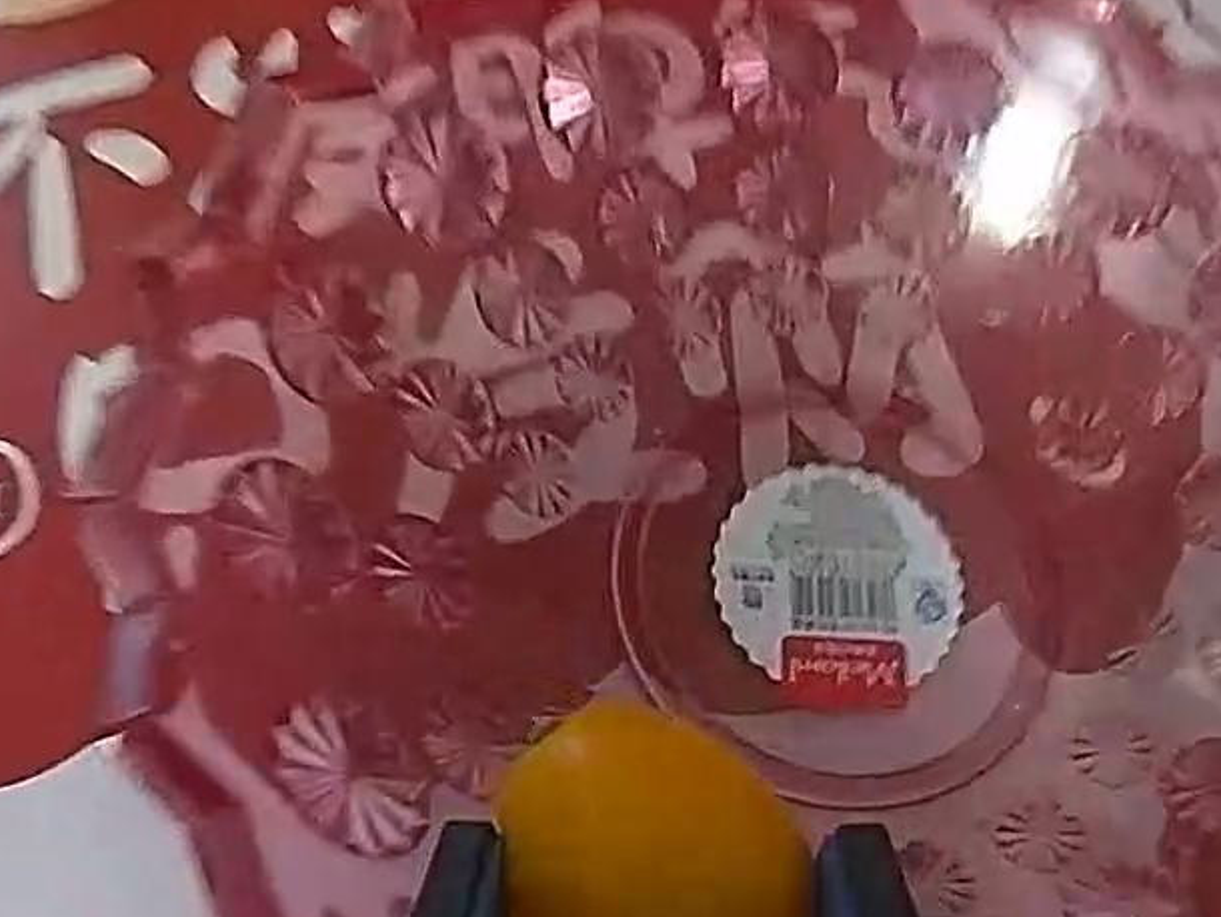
<question>With one ping from a sonar on the camera, would it pick up the echo off the round barcode sticker located at (831, 575) after the one off the small yellow-orange fruit located at (659, 875)?</question>
<answer>yes</answer>
<question>Printing this photo line by line beginning at the top, would the round barcode sticker located at (831, 575) start printing later than the small yellow-orange fruit located at (659, 875)?</question>
<answer>no</answer>
<question>Which side border of the image, left or right, has less space between it and the round barcode sticker located at (831, 575)?</question>
<answer>right</answer>
<question>If the round barcode sticker located at (831, 575) were perfectly sharp in this shot, would any blur on the small yellow-orange fruit located at (659, 875) come from it being in front of the focus or behind the focus?</question>
<answer>in front of the focus</answer>
